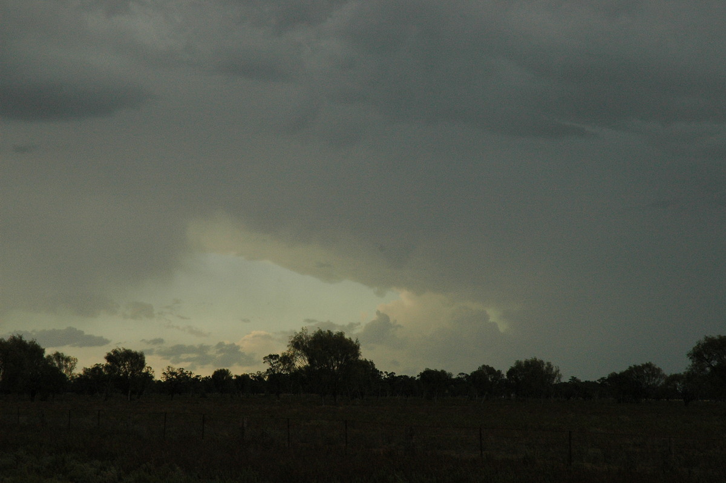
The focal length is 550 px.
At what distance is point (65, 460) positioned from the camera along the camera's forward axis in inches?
853

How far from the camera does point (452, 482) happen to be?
16203 mm

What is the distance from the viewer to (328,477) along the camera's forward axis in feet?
55.9

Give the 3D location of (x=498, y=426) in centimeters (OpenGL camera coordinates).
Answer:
(1078, -1468, -4338)

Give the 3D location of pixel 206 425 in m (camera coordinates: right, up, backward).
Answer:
(-11.03, -12.90, -38.38)

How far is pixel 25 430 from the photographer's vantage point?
32.7m

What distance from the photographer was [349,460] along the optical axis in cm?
2016

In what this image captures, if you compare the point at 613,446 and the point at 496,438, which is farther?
the point at 496,438

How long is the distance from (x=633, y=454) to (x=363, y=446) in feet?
40.3

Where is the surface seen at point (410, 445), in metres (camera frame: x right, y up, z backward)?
(2.04, -8.79, -23.52)

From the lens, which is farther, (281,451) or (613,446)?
(613,446)

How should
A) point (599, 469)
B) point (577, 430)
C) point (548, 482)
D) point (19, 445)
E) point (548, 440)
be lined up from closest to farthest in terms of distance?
1. point (548, 482)
2. point (599, 469)
3. point (19, 445)
4. point (548, 440)
5. point (577, 430)

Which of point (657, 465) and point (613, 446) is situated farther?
point (613, 446)

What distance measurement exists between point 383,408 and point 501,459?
53359 mm

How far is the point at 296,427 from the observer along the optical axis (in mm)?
37594

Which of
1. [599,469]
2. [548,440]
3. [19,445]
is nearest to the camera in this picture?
[599,469]

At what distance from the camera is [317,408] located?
72.0 meters

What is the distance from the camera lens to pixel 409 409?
235ft

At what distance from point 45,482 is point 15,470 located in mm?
3160

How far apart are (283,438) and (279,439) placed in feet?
3.86

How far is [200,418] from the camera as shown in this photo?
148 ft

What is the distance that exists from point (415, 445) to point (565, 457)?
645 cm

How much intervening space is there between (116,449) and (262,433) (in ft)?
23.3
